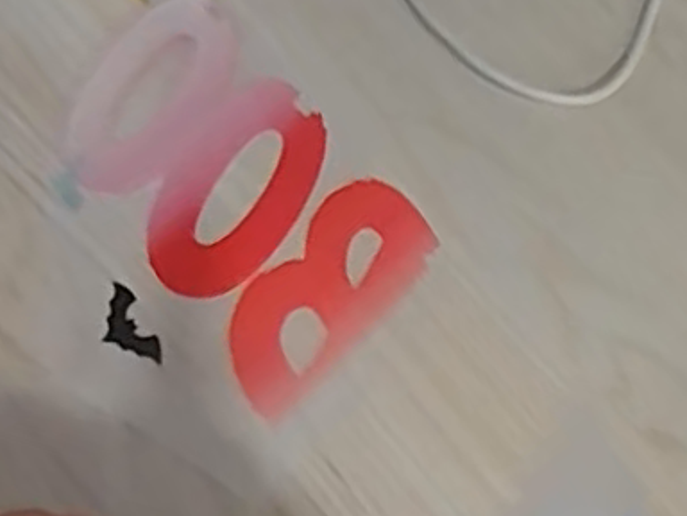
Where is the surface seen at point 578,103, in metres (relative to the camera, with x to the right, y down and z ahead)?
(0.082, -0.054, 0.357)

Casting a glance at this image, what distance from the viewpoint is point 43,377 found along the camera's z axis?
316 millimetres

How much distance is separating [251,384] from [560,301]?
10.1cm

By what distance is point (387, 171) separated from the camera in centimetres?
35.0

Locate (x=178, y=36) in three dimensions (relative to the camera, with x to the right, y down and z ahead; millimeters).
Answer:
(-59, -79, 367)

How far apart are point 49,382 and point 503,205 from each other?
155mm

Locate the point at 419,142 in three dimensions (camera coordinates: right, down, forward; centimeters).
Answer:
(2.6, -4.0, 35.6)

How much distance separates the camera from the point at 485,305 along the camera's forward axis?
12.75 inches

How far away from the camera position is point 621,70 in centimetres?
36.5

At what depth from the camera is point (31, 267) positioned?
334mm

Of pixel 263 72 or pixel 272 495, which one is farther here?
pixel 263 72

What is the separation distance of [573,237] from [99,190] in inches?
6.17

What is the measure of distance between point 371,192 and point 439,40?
0.067 meters

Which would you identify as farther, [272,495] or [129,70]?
[129,70]

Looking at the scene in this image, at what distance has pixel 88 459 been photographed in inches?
12.11

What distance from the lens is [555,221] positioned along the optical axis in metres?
0.337

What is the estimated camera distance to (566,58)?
36.4 cm

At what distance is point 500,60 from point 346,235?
8.7 cm

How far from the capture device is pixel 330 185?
1.137ft

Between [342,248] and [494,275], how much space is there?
0.050m

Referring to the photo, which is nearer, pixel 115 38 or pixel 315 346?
pixel 315 346
